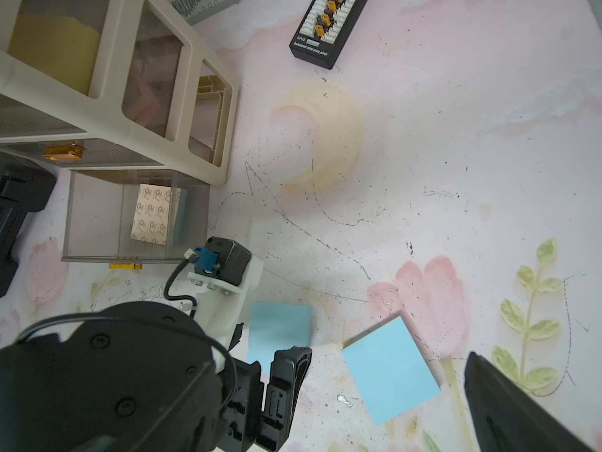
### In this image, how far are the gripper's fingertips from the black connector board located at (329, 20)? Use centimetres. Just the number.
40.7

